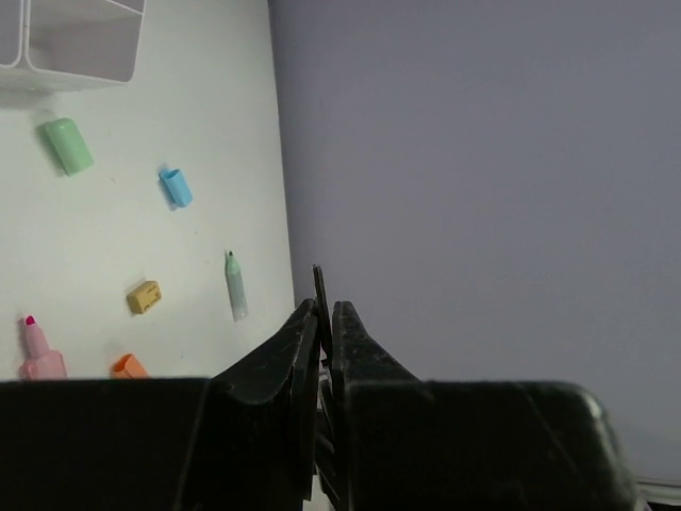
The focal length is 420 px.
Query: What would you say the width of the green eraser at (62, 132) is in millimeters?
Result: 22 mm, roughly.
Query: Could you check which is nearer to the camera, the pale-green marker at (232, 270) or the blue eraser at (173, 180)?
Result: Looks like the blue eraser.
